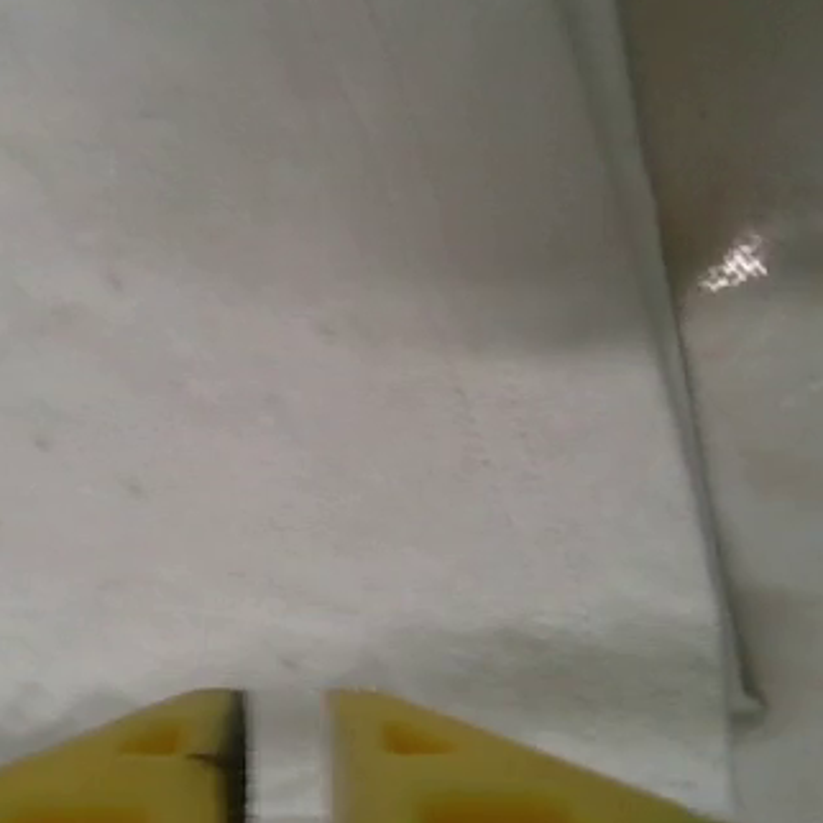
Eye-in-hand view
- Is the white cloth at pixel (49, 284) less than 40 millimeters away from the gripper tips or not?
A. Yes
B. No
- B
